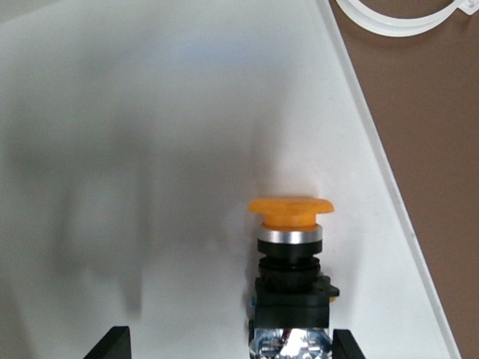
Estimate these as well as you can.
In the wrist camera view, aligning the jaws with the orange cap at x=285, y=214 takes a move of 2.3 centimeters to the right and 6.0 centimeters up.
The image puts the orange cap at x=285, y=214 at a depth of 15.0 centimeters.
